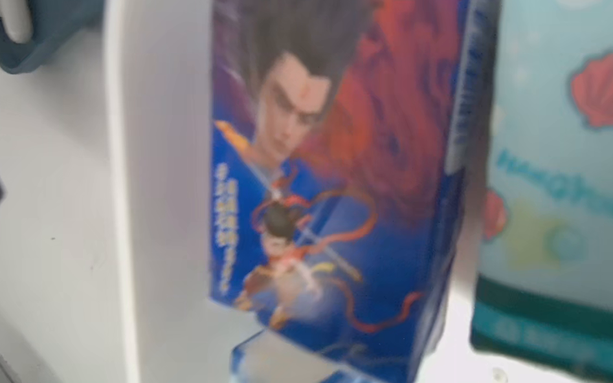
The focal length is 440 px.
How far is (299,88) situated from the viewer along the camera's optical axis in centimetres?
7.7

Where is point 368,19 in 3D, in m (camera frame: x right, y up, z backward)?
(0.010, 0.026, -0.070)

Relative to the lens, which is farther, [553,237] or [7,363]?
[7,363]

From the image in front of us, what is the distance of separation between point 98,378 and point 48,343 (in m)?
0.056

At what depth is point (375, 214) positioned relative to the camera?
7.3 cm

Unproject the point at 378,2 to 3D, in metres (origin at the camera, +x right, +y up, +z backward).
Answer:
(0.011, 0.028, -0.069)

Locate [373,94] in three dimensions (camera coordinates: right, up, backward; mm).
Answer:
(10, 15, -71)

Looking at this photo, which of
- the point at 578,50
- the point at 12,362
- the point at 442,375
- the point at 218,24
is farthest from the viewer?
the point at 12,362

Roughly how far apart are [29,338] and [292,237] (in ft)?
0.987

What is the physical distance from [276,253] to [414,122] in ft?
0.112

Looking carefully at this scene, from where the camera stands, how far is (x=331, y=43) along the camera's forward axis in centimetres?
7.4

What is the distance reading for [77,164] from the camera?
22.7 cm

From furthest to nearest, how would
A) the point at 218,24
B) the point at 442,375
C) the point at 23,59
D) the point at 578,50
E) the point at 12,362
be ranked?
the point at 12,362 > the point at 23,59 > the point at 442,375 > the point at 218,24 > the point at 578,50

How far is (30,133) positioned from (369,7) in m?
0.253

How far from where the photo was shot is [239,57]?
3.29 inches

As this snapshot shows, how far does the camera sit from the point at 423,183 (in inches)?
2.69

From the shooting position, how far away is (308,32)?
7.6 cm

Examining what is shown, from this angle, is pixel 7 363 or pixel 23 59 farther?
pixel 7 363

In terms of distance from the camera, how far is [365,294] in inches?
2.96

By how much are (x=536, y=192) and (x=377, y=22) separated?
0.108ft

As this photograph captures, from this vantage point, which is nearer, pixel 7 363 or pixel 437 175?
pixel 437 175

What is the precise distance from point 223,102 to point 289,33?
0.019m

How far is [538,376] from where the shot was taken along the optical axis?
120 mm
